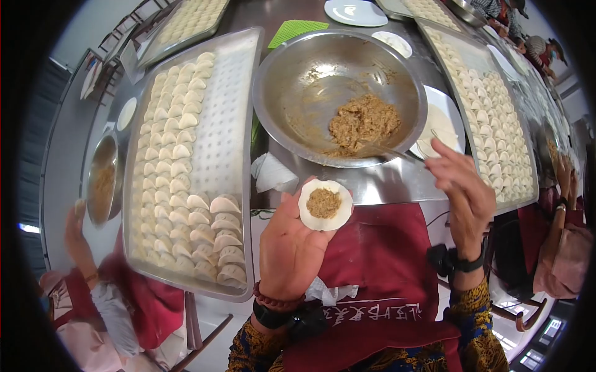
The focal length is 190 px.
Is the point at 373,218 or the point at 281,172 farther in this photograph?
the point at 373,218

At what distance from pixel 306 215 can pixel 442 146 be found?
198 millimetres

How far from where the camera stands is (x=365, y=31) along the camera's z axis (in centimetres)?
38.2

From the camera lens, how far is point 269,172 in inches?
12.26

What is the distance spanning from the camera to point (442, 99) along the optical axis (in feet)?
1.06

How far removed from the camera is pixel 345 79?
352 millimetres

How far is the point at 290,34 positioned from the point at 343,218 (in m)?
0.47

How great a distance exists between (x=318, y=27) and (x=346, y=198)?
1.534ft

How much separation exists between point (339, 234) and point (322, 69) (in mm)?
357

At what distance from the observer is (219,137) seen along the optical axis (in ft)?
1.13

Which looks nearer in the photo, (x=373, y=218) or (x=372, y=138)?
(x=372, y=138)

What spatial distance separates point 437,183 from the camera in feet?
0.56

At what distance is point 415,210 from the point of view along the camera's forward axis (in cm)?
41.5

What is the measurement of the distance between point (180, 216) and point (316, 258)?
0.884ft

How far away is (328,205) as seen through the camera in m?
0.25

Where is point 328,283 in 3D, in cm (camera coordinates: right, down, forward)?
(3.9, 17.6, 31.8)

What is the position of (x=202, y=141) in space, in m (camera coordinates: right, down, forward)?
(-0.221, -0.096, 0.348)

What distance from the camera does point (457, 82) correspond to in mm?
327

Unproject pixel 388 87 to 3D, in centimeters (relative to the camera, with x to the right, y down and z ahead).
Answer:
(16.3, -20.2, 32.3)

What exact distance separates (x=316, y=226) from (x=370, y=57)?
34.1 cm
